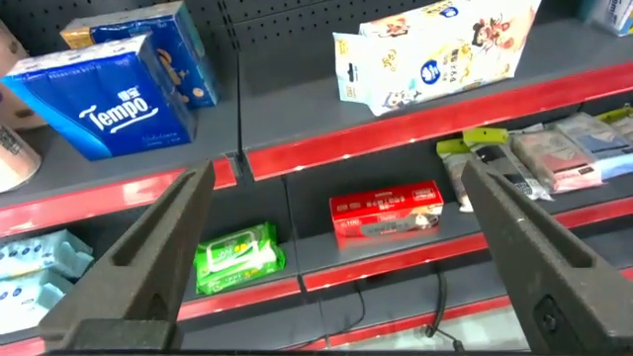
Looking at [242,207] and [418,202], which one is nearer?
[418,202]

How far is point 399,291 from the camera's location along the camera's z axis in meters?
1.030

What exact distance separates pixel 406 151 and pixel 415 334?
0.597 metres

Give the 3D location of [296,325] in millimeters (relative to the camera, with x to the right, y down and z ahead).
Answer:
(-53, 442, 1013)

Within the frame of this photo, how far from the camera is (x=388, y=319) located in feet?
3.245

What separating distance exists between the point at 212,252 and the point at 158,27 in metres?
0.479

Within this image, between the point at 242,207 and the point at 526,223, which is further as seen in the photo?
the point at 242,207

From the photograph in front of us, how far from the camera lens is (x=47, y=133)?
531 millimetres

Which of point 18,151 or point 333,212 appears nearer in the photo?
point 18,151

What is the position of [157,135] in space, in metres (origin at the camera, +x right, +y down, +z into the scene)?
(-0.216, -0.071, 0.444)

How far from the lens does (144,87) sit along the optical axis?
15.17 inches

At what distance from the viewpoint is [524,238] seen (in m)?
0.086

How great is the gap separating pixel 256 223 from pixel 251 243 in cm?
12.2

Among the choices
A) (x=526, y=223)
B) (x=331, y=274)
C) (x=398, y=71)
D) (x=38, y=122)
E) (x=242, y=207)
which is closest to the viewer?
(x=526, y=223)

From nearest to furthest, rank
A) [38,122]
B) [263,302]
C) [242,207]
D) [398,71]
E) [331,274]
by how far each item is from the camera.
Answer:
1. [398,71]
2. [38,122]
3. [331,274]
4. [242,207]
5. [263,302]

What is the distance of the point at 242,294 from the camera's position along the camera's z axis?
0.728 meters

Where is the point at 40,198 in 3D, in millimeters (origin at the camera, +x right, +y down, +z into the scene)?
(-372, 15, 435)

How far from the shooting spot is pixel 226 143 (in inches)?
17.60

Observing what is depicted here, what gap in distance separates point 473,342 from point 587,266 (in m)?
1.141

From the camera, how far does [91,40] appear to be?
1.415 ft

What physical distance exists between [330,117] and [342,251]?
39.8 centimetres

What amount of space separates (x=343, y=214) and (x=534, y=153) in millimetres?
529

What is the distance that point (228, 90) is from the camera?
21.18 inches
